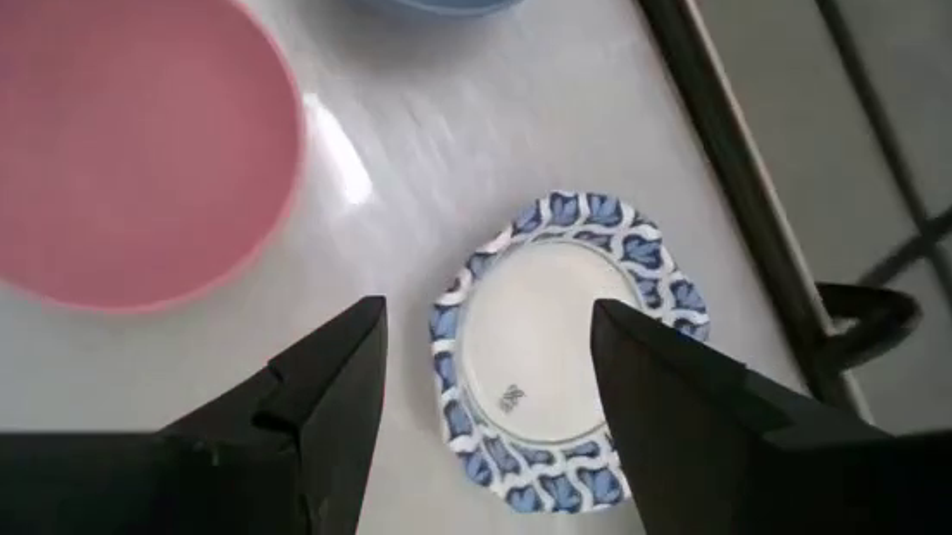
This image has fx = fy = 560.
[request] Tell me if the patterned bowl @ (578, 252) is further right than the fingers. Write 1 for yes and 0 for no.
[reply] 1
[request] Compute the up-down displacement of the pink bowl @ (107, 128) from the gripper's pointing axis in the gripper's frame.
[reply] up 3 millimetres
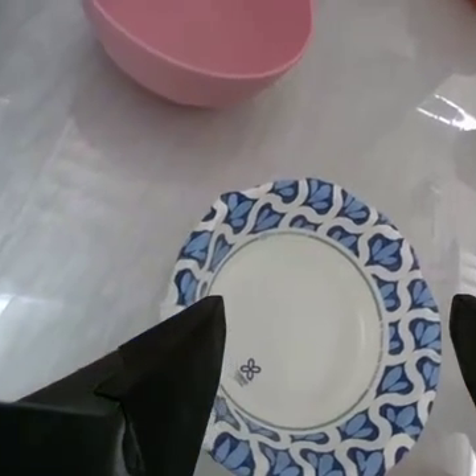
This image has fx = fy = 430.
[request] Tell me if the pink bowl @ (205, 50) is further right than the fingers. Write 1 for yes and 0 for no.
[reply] 0
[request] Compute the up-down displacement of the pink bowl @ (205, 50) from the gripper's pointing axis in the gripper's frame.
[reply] up 81 millimetres
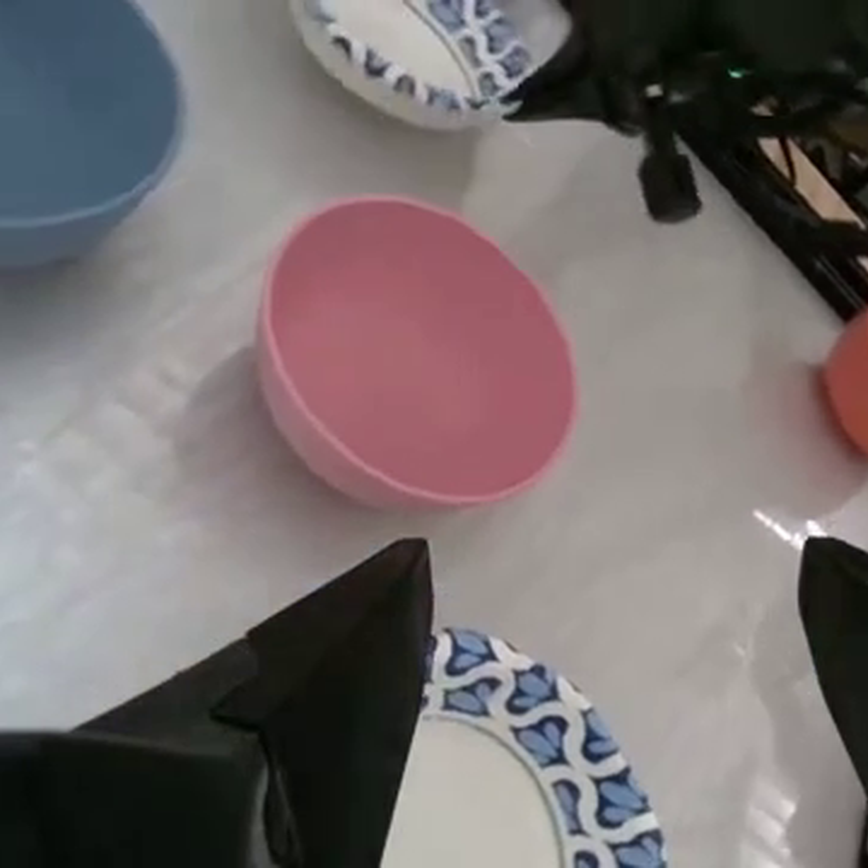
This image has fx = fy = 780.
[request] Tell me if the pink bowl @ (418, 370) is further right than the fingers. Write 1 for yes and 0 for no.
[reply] 0
